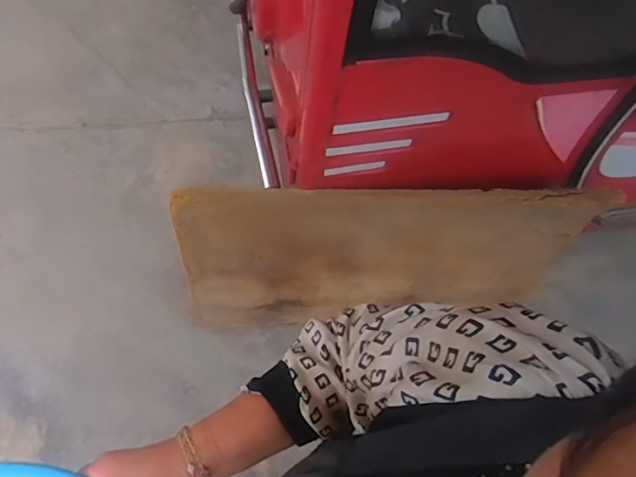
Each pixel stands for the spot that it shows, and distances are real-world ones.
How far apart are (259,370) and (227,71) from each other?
3.790 feet

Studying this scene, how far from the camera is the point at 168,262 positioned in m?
1.498

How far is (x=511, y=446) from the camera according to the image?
231mm

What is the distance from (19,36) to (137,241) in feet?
3.454

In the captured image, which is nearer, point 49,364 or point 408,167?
point 408,167

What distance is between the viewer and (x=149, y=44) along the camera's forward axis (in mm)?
1808

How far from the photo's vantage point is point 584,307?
180.7 cm

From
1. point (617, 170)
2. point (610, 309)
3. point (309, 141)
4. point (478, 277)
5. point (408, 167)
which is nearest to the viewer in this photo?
point (309, 141)

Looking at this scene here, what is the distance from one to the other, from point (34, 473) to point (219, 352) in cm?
103.4

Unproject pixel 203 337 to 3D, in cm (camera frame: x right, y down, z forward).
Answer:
(-34.6, 29.6, 143.5)

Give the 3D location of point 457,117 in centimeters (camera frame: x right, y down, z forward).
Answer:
(24.4, -21.4, 88.0)

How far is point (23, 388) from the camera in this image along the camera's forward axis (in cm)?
136.4

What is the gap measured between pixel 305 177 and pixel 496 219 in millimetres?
492

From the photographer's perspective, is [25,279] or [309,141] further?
[25,279]

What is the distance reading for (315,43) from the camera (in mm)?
718

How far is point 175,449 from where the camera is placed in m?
0.416

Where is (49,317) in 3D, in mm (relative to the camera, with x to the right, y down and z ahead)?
(-818, 240, 1418)

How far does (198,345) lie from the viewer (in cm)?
142.3

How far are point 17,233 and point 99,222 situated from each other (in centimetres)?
27.7

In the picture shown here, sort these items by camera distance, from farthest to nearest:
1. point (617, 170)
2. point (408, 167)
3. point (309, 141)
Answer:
1. point (617, 170)
2. point (408, 167)
3. point (309, 141)

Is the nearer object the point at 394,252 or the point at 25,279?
the point at 394,252

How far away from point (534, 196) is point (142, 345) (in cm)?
110.2

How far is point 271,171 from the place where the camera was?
46.80 inches
